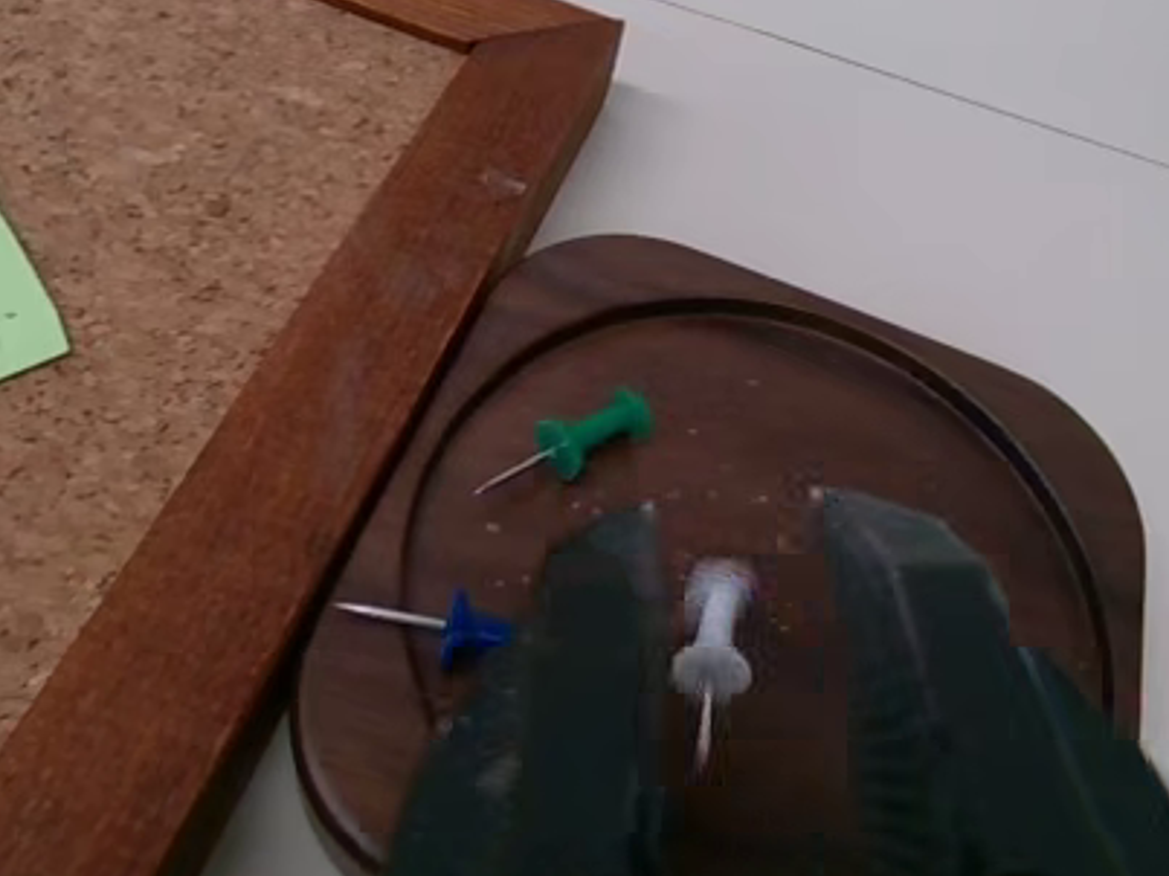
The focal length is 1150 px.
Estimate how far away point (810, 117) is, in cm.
19.6
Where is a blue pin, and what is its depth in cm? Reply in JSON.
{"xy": [459, 625], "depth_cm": 11.9}
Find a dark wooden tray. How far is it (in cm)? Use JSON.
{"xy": [784, 393], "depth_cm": 14.9}
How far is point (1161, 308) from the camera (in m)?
0.19
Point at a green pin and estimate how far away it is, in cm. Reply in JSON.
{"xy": [564, 445], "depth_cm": 13.4}
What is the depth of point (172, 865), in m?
0.10
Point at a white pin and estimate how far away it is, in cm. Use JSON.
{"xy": [712, 674], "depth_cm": 11.5}
